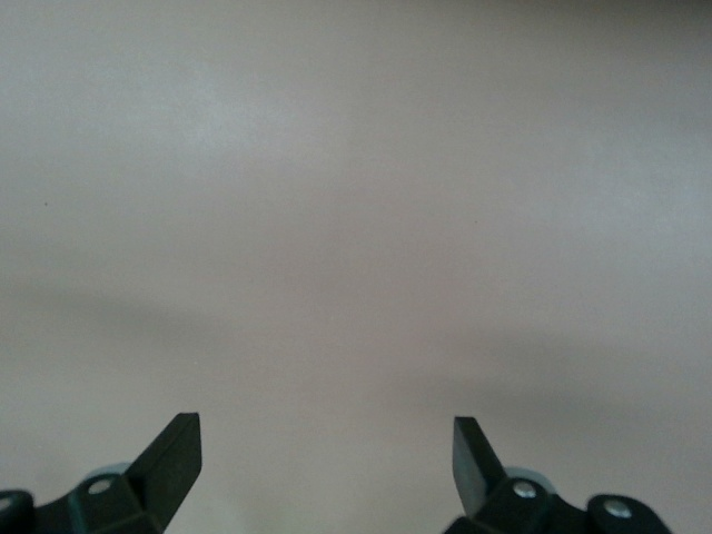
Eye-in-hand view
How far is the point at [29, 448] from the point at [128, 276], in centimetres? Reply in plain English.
I get 30.6 centimetres.

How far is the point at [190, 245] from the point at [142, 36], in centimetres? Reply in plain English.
I get 26.5 centimetres.

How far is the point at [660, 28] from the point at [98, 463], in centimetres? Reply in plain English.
I get 92.1 centimetres.

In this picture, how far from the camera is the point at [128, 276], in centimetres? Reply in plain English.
It's 57.4 centimetres away.

